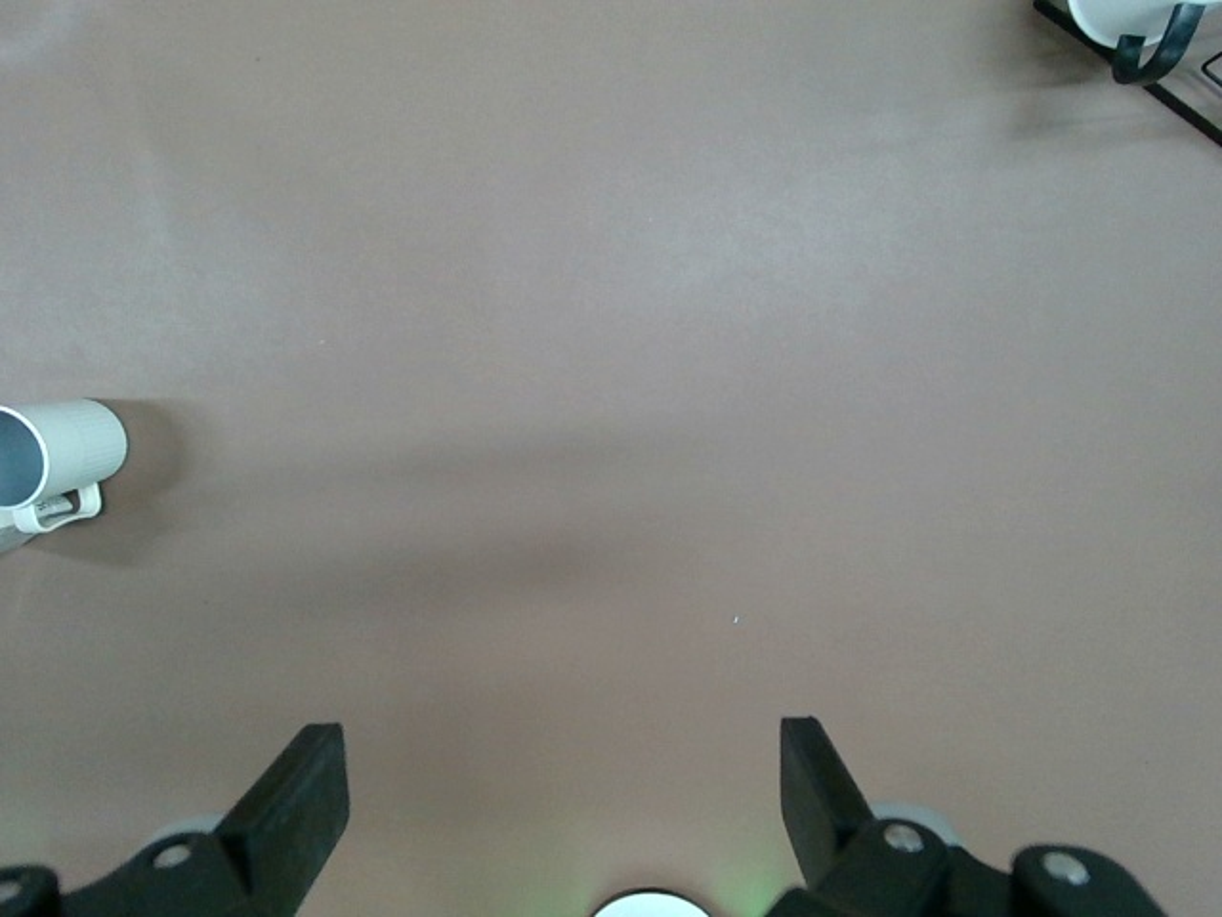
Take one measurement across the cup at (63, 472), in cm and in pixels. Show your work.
Real size ≈ 10.7 cm
Edge pixels: (63, 402), (63, 524)
Size in pixels = 524 - 402 = 122 px
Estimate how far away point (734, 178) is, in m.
0.60
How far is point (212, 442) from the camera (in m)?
0.66
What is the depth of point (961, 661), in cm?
66.1
